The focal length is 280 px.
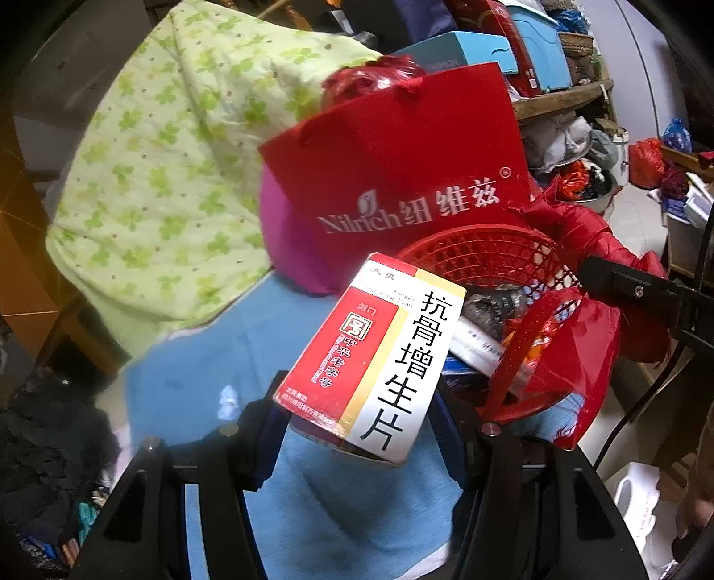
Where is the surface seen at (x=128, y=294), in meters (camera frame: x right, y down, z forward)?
(-0.867, -0.042, 0.774)

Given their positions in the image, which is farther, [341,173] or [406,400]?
[341,173]

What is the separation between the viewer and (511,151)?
0.781 feet

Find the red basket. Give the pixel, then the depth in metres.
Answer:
(482, 249), 0.313 metres

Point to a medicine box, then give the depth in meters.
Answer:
[379, 352], 0.095 meters

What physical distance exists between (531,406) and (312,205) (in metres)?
0.36

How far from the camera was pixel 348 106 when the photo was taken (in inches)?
8.88

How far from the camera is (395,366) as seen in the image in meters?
0.09

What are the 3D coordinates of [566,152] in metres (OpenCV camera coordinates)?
(0.844, -0.617, 0.723)

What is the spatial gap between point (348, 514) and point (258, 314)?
0.53m

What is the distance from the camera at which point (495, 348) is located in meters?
0.22

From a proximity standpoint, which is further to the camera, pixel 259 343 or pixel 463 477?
pixel 259 343

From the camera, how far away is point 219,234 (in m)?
0.92

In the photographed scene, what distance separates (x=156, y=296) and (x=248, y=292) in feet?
1.29

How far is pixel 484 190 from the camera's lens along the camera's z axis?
279mm

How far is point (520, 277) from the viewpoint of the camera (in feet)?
0.98

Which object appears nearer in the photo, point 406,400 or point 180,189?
point 406,400

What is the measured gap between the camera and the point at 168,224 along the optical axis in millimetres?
857
